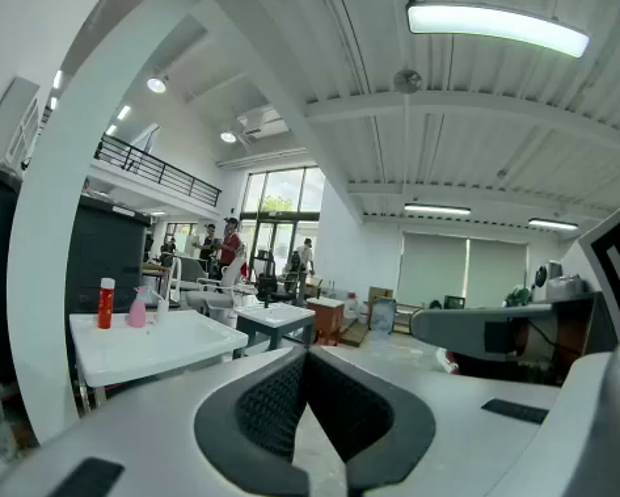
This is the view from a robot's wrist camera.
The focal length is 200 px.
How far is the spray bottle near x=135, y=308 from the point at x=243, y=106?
21.5 ft
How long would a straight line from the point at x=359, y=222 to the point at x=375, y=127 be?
10.7 ft
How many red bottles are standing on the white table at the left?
There is one red bottle on that table.
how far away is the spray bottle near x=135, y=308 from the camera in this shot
2.3 ft
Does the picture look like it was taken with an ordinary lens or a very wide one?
It looks like a very wide, fisheye-style lens, since straight beams and edges appear curved.
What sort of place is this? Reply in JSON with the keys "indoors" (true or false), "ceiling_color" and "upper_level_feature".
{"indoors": true, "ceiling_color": "white", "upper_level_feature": "balcony with a dark railing"}
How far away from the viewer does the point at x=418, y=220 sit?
16.0 ft
